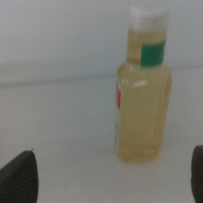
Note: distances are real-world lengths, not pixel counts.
How far are pixel [31, 97] and pixel [87, 52] from each other?
14.0 cm.
Of pixel [160, 88] and pixel [181, 141], which sits deeper in the scene?
Pixel [181, 141].
What distance is pixel [54, 67] from the camera at?
51.0 cm.
Give the depth of pixel [132, 75] relative to the camera.
28.1 cm.
ok so pixel [146, 85] and pixel [31, 97], which one is further away from the camera in this shot
Pixel [31, 97].
Say the depth of the yellow bottle located at [142, 107].
29.8 cm.
If you measured straight from the yellow bottle located at [142, 107] to pixel [54, 67] with a ruler, what would you get?
26.6 cm.
